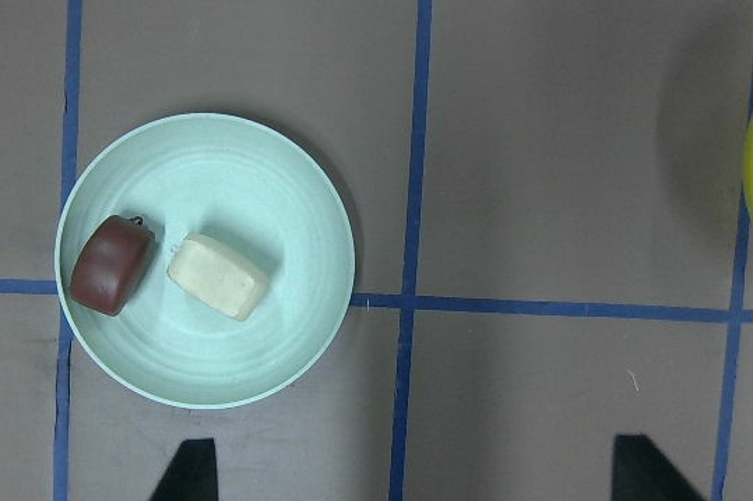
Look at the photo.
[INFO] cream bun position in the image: x=220, y=277
